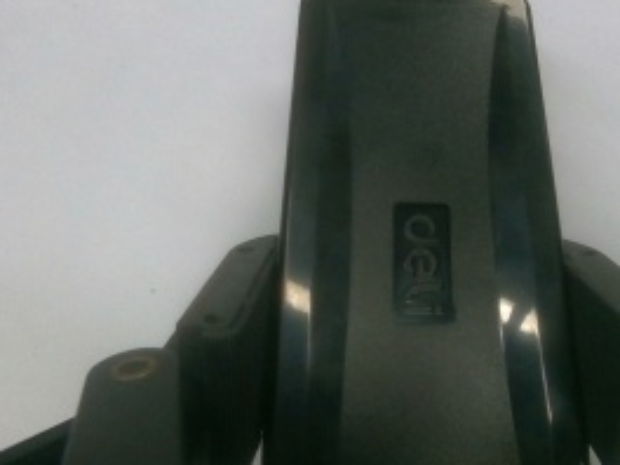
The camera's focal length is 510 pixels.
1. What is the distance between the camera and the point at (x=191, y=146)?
roughly 15.4 centimeters
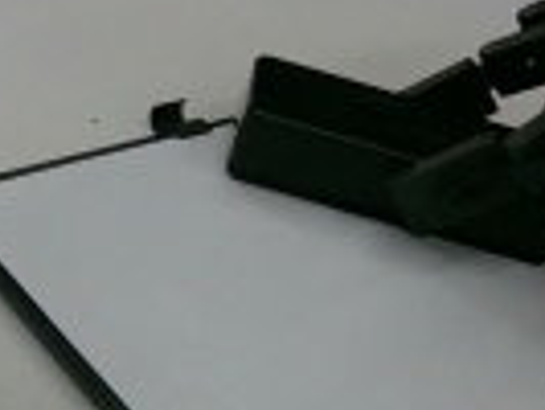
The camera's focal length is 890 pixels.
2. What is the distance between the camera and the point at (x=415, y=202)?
roughly 31.1 centimeters
